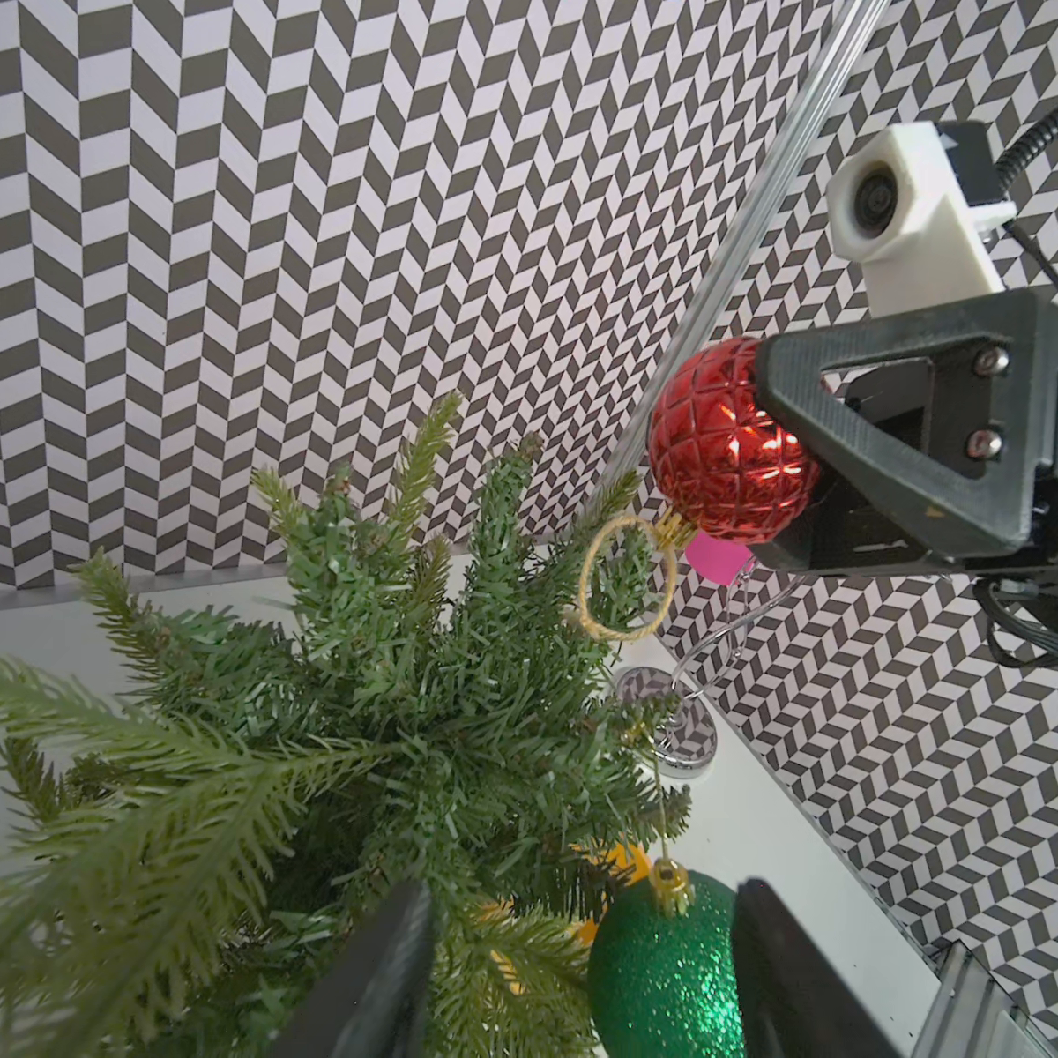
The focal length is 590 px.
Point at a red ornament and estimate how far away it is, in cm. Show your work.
Position in the image: (724, 438)
Edges: (683, 365), (770, 538)
Apparent size = sqrt((770 - 683)^2 + (538 - 365)^2) = 194 px
Physical size: about 5.2 cm
Distance from the camera = focal length * physical size / apparent size = 590 * 5.2 / 194 = 15.8 cm
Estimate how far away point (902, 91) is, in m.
0.60
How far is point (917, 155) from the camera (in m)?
0.19
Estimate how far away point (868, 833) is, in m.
0.73
